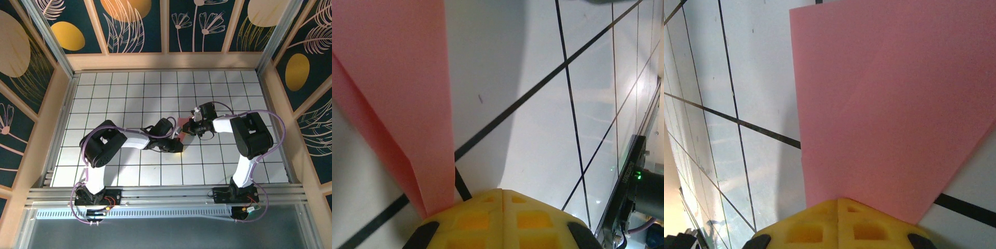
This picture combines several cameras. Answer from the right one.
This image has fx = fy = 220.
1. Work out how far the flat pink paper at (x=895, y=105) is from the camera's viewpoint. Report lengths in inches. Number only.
2.6
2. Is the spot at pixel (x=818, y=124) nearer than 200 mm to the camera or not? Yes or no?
yes
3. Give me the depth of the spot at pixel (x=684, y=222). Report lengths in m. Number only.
0.700
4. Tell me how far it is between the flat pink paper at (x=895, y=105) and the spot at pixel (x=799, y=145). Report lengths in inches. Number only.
2.3
